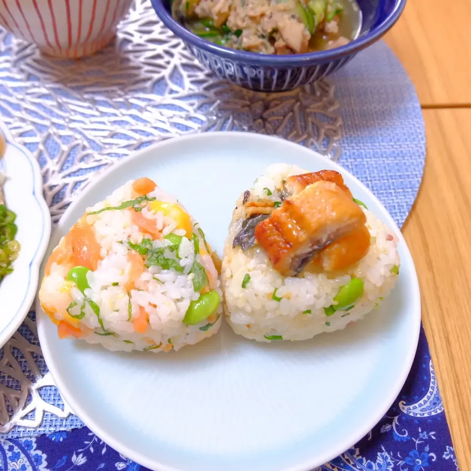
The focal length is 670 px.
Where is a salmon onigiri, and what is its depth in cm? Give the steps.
Position in the image: (134, 274)
Edges: (44, 274), (217, 274)
Size in the image = 217 - 44 = 173 px
Actual size: about 6.9 cm
Depth = focal length * actual size / size in the image = 670 * 6.9 / 173 = 26.7 cm
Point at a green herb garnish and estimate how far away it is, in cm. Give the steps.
Position in the image: (125, 205)
Edges: (87, 214), (155, 198)
Size in the image = sqrt((155 - 87)^2 + (214 - 198)^2) = 70 px
Actual size: about 3.0 cm
Depth = focal length * actual size / size in the image = 670 * 3.0 / 70 = 28.7 cm
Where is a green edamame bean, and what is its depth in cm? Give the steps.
Position in the image: (202, 308)
Edges: (185, 323), (218, 294)
Size in the image = sqrt((218 - 185)^2 + (323 - 294)^2) = 44 px
Actual size: about 1.7 cm
Depth = focal length * actual size / size in the image = 670 * 1.7 / 44 = 25.9 cm
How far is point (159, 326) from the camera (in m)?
0.26
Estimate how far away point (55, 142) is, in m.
0.36
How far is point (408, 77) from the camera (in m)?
0.40
